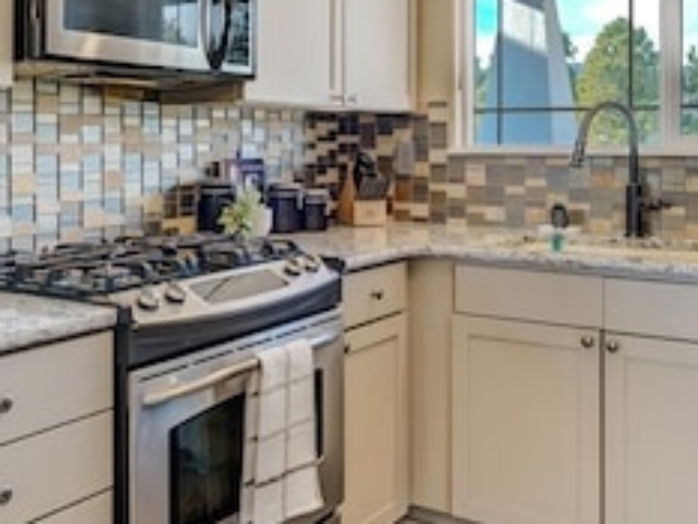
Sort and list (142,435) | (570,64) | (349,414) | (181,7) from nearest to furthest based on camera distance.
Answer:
(142,435) < (181,7) < (349,414) < (570,64)

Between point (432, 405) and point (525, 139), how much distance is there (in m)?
1.06

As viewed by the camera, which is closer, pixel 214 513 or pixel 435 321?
pixel 214 513

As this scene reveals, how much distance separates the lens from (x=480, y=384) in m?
2.73

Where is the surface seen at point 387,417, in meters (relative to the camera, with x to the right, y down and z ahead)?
(0.11, 0.46, 2.76)

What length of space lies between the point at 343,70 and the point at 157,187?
729mm

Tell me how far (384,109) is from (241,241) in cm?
99

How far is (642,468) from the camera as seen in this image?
2.51 m

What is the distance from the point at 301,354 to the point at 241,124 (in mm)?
1149

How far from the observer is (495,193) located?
326cm

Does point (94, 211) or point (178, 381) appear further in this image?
point (94, 211)

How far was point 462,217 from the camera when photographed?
11.0 ft

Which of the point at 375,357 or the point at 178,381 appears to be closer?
the point at 178,381

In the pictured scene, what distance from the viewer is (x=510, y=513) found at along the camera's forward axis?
2732 millimetres

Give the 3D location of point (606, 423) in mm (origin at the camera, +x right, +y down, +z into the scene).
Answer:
(707, 432, 2537)

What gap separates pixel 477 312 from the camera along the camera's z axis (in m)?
2.70

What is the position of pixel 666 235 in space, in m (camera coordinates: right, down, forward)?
(1.04, -0.10, 2.95)

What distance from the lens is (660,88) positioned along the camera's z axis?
295 cm

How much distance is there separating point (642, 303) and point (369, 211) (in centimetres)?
111

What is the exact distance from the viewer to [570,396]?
2.58m

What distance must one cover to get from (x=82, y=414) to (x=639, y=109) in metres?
2.15

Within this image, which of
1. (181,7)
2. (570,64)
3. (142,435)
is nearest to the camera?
(142,435)

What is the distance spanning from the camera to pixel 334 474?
93.9 inches
